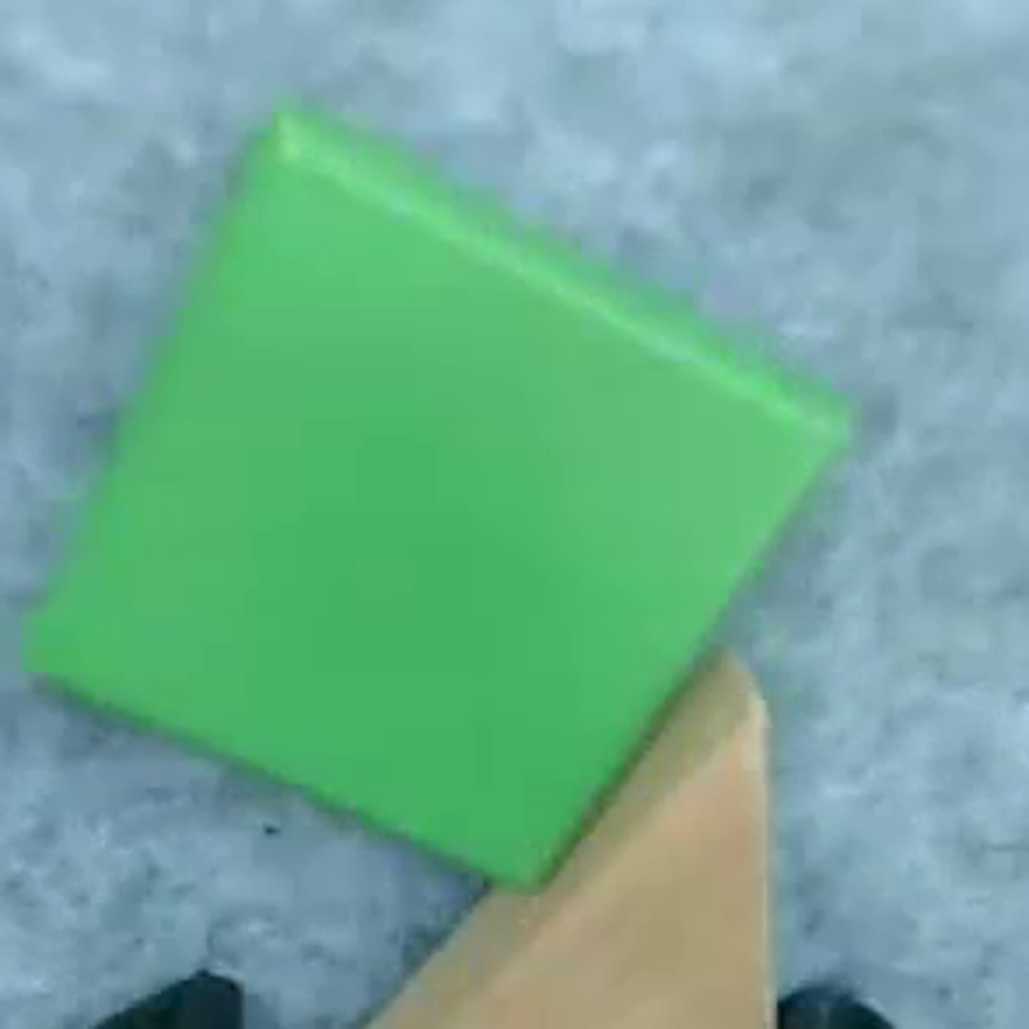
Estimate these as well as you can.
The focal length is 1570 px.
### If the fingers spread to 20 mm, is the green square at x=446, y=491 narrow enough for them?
No

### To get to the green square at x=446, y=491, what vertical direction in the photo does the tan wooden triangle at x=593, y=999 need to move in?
up

